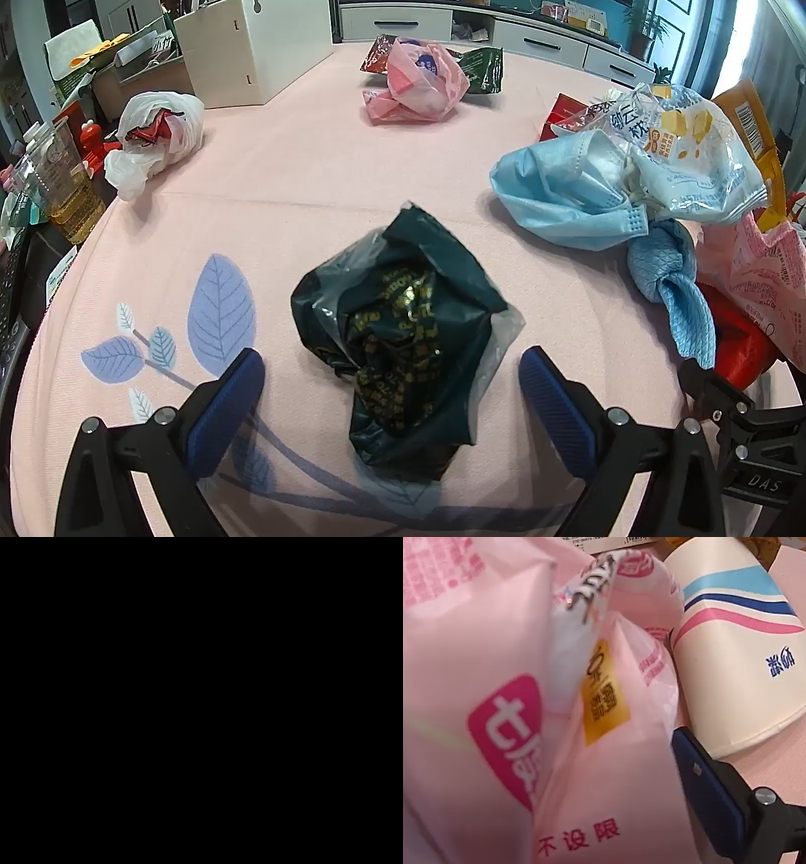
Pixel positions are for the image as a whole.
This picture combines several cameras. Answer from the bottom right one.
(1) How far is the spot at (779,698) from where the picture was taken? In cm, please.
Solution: From where the picture was taken, the spot at (779,698) is about 10.7 centimeters away.
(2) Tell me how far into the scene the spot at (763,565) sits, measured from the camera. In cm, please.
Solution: The depth of the spot at (763,565) is 15.1 centimeters.
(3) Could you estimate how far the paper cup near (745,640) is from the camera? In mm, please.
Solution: The paper cup near (745,640) has a depth from the camera of 112 millimeters.
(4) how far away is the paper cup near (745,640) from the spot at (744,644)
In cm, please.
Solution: The Euclidean distance from the spot at (744,644) to the paper cup near (745,640) measures 0.2 centimeters.
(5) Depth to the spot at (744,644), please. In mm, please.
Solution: From the viewpoint of this photo, the spot at (744,644) is 112 millimeters away.
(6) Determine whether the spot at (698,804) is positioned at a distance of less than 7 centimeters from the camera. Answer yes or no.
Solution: no
